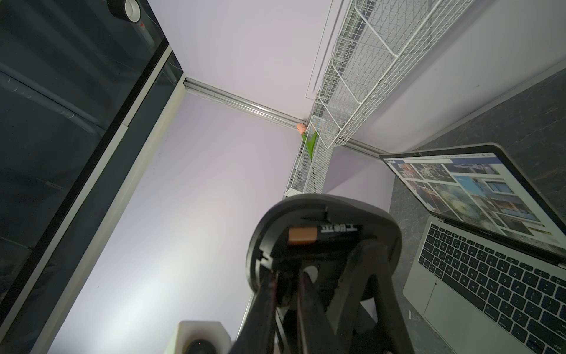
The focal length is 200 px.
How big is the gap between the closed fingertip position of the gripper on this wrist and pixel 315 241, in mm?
24

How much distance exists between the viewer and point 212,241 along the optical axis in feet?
2.428

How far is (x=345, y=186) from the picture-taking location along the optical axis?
0.812 m

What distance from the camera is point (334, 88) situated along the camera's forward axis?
0.597 metres

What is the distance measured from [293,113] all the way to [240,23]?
363 millimetres

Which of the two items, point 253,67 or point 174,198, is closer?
point 253,67

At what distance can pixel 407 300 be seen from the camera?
52.0 cm

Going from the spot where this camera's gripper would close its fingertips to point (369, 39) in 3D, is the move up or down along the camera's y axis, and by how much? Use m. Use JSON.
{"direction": "up", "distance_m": 0.320}

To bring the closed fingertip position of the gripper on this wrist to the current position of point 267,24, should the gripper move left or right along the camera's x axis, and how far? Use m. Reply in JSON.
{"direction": "left", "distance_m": 0.044}

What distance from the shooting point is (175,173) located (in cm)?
79.4

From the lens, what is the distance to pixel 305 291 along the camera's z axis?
83mm

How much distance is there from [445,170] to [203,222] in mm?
740

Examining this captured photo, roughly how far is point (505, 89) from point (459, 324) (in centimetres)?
47.9

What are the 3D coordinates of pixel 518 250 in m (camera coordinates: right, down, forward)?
(0.384, 0.120, 0.324)

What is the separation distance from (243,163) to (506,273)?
2.485ft

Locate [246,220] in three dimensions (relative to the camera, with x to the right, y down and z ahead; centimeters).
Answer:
(-14.8, 17.4, 76.8)

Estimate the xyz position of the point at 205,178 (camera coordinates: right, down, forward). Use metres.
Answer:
(-0.319, 0.025, 0.798)

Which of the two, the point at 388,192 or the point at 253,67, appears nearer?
the point at 253,67

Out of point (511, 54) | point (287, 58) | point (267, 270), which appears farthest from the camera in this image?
point (287, 58)

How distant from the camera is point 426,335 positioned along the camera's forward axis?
0.440 metres

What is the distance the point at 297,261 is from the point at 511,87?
639 millimetres

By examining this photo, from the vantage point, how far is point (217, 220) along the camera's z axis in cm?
76.1

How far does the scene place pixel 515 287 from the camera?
1.023 ft

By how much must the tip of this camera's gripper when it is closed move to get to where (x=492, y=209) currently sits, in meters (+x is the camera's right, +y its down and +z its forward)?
(0.327, 0.004, 0.216)

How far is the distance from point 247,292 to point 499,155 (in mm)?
735

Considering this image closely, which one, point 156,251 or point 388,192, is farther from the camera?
point 388,192

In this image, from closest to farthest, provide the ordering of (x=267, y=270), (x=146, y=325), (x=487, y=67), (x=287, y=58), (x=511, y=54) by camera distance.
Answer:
(x=267, y=270)
(x=511, y=54)
(x=487, y=67)
(x=287, y=58)
(x=146, y=325)
